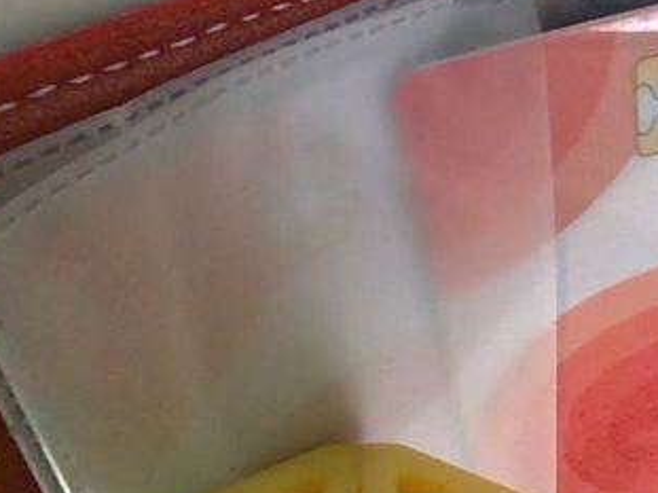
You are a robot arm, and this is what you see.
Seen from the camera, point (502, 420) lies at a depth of 9.8 cm.
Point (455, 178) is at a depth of 7.9 cm.
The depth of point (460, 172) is 7.9 cm.
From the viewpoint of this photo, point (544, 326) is 9.2 cm away.
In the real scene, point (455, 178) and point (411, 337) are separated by 1.8 cm, point to point.
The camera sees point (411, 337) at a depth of 8.7 cm.
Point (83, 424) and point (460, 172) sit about 4.1 cm from each other.
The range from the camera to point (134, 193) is 6.9 cm.
